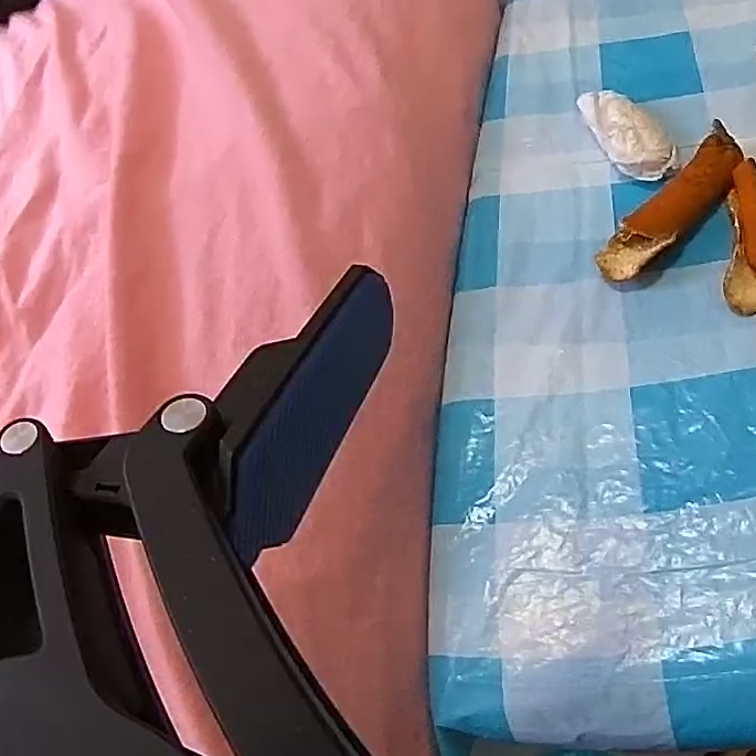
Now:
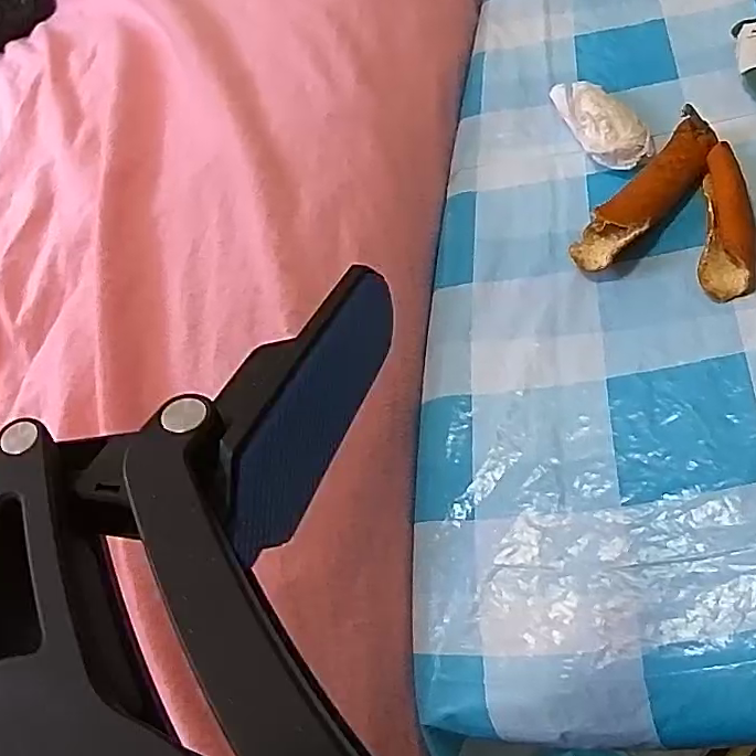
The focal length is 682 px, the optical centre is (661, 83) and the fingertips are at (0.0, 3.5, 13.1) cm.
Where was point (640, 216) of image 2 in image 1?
[666, 227]
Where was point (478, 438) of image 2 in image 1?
[500, 442]
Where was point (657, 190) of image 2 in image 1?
[684, 202]
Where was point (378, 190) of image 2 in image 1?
[400, 189]
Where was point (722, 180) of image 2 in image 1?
[748, 196]
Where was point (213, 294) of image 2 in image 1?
[231, 285]
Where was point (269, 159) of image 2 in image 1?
[290, 151]
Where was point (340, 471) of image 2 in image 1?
[353, 471]
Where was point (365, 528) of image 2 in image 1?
[384, 527]
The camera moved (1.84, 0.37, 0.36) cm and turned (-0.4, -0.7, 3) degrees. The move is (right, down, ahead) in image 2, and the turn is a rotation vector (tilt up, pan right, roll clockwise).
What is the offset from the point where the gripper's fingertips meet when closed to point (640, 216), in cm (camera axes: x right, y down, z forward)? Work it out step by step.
In image 1: (666, 227)
Lens distortion: small
With the camera's turn undone = (666, 227) rotated by (0.4, 0.7, -3) degrees = (682, 221)
Parallax in x = 682 − 640 = 42 px
Pixels from centre = 682 − 661 = 21 px
Depth = (focal length × move right − pixels from centre × move ahead) ÷ parallax = (682 × 1.84 − 21 × 0.36) ÷ 42 = (1254.88 − 7.56) ÷ 42 = 1247.32 ÷ 42 = 29.7 cm
Right of the camera = (x − centre x) × depth ÷ focal length = (640 − 661) × 29.7 ÷ 682 = -0.9 cm
Down from the camera = (y − centre y) × depth ÷ focal length = (216 − 83) × 29.7 ÷ 682 = 5.8 cm
Offset = (right, down, depth) − fingertips = (-0.9, 5.8, 29.7) − (0.0, 3.5, 13.1) = (-0.9, 2.3, 16.6) cm
Between the fingers? no
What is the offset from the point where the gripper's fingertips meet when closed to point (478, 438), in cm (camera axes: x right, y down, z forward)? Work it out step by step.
In image 1: (500, 442)
Lens distortion: too large to triangulate
Estimated depth ≈ 23.9 cm
Right of the camera ≈ -7.3 cm
Down from the camera ≈ 14.2 cm
Offset = (right, down, depth) − fingertips = (-7.3, 14.2, 23.9) − (0.0, 3.5, 13.1) = (-7.3, 10.7, 10.8) cm
Between the fingers? no
